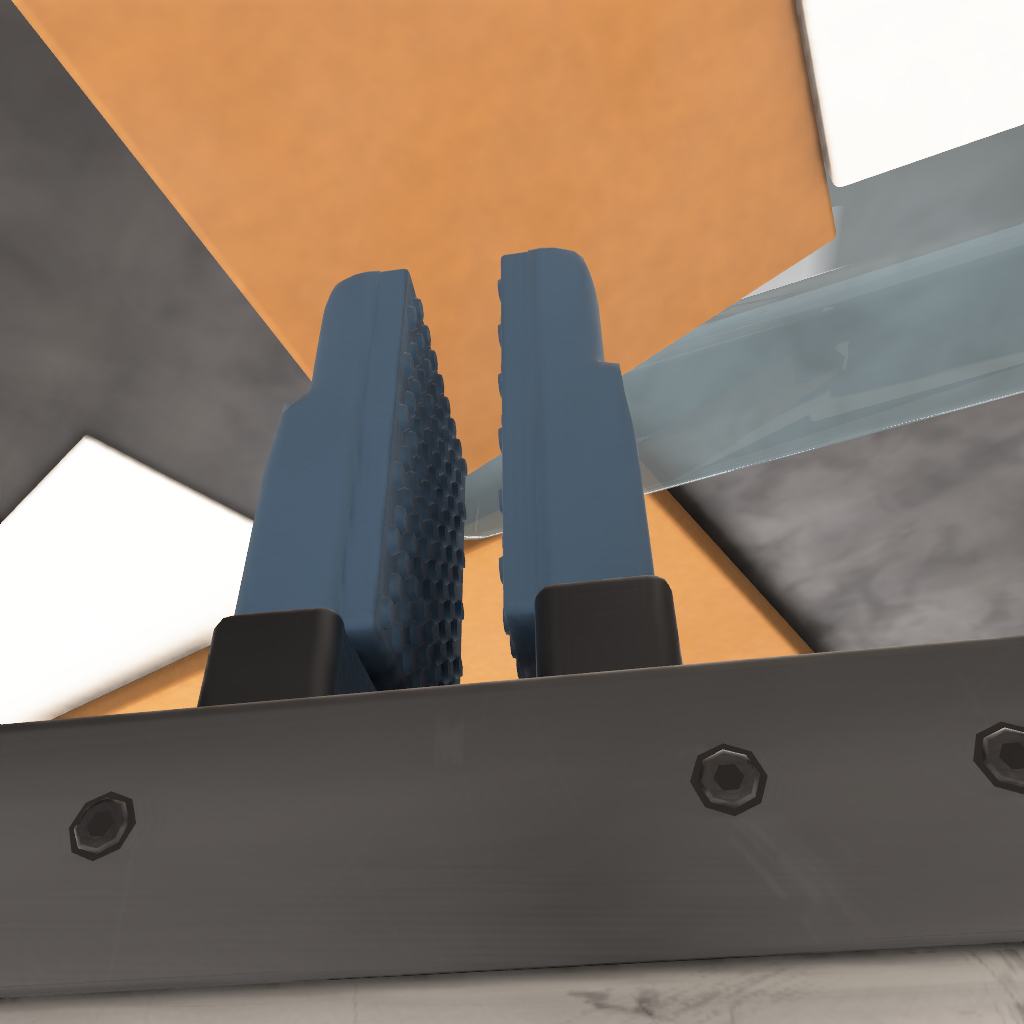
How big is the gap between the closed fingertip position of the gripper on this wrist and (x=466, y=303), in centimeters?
8.8

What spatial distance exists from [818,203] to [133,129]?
0.157 meters

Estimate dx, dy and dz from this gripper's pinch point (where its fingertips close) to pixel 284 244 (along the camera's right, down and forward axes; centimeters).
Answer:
(-4.1, -3.4, 5.9)

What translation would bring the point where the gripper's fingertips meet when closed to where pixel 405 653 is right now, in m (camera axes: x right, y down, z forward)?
(-0.006, 0.033, -0.038)

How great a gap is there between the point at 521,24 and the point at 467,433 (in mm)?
93

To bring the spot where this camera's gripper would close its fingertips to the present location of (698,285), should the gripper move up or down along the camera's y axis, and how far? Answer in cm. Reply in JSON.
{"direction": "up", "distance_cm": 3.7}

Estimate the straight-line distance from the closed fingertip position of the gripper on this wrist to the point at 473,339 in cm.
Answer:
9.2

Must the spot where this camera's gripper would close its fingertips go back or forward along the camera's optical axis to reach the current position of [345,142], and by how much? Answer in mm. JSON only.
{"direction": "forward", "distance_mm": 51}

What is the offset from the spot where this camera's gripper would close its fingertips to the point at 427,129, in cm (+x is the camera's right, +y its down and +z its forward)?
(-1.2, -5.6, 5.5)

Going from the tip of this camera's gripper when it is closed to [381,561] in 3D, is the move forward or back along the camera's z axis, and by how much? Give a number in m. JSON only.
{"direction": "back", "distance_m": 0.042}

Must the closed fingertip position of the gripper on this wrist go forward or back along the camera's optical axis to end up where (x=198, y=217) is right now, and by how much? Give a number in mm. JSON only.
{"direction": "forward", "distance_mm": 49}

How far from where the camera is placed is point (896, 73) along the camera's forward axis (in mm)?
206

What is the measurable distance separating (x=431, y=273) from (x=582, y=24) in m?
0.057

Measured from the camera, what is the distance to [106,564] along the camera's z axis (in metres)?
0.373

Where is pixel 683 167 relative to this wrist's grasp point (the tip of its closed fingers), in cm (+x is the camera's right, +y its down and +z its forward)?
(4.3, -5.8, 8.3)

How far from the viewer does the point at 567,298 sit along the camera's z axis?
107mm

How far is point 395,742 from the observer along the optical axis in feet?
0.221

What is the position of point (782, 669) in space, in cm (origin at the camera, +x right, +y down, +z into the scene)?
(1.9, 1.1, 6.6)

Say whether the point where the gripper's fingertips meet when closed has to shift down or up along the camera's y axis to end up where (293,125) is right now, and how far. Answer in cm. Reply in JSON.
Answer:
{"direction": "up", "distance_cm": 5.2}

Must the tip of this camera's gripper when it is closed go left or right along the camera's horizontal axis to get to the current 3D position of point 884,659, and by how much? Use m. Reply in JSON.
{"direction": "right", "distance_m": 0.030}
